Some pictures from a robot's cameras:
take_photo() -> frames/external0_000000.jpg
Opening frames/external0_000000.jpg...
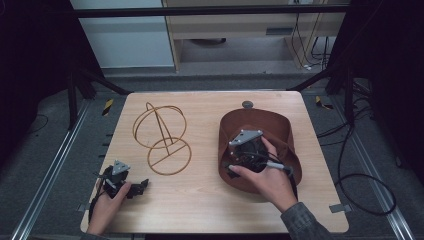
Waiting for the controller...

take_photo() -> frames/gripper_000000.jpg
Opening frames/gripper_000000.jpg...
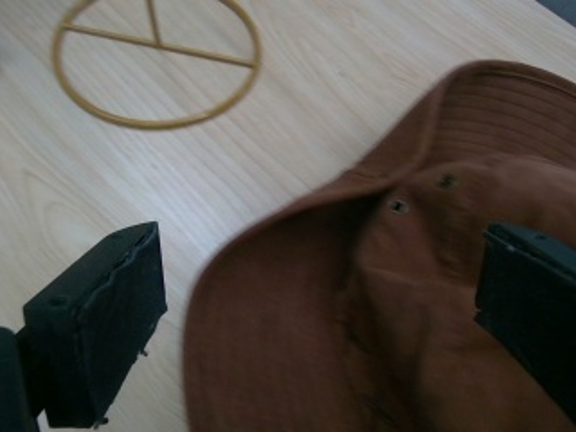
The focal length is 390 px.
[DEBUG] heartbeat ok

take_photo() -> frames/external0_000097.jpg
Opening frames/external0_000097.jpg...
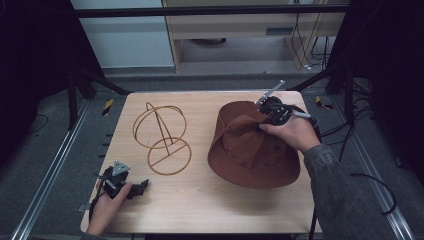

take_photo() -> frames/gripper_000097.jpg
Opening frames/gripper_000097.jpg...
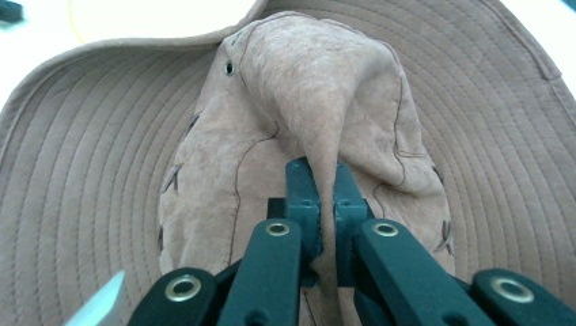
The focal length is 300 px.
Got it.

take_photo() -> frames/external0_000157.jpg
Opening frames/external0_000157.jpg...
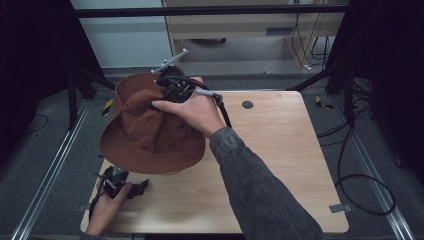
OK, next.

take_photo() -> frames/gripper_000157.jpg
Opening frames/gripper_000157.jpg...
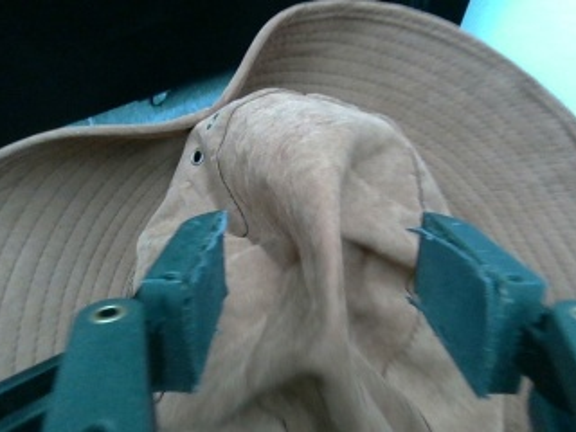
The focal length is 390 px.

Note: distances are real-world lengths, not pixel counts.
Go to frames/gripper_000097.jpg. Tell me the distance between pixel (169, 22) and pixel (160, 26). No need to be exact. Roughly 1 centimetre.
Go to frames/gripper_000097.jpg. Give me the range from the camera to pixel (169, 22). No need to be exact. Roughly 32 centimetres.
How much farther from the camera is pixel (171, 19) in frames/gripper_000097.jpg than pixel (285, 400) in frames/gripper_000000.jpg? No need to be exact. 13 centimetres.
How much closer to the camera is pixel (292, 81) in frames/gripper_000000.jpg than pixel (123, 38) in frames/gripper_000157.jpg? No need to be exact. 67 centimetres.
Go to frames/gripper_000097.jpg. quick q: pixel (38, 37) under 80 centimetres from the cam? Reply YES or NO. YES.
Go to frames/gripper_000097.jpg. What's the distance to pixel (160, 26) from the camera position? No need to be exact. Roughly 32 centimetres.
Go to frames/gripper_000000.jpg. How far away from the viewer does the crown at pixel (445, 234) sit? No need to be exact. Roughly 19 centimetres.
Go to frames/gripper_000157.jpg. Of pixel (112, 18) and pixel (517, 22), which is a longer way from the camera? Pixel (517, 22).
